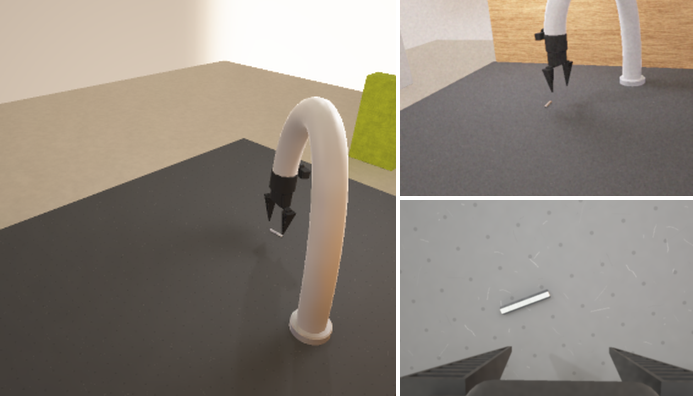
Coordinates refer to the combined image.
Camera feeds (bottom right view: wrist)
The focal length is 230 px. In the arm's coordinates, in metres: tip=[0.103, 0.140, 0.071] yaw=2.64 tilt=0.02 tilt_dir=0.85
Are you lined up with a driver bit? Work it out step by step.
Driver bit: at (525, 302)
Spot straight below the gripper: (560, 331)
Offset right in the image ≈ -0.031 m
Offset up in the image ≈ 0.027 m
Image right, in the arm's axes = (cos(yaw), sin(yaw)) = (cos(2.64), sin(2.64)) = (-0.877, 0.481)
Image up, in the arm's axes = (-sin(yaw), cos(yaw)) = (-0.481, -0.877)
Move = offset right × image right + offset up × image up = -0.031 × (-0.877, 0.481) + 0.027 × (-0.481, -0.877) = (0.014, -0.039) m
New position = tip + move = (0.103, 0.140) + (0.014, -0.039) = (0.117, 0.101) m
Distance to move = √(0.014² + (-0.039)²) = 0.041 m
Lined up (within 0.02 m)? 0.041 ≥ 0.02, so no
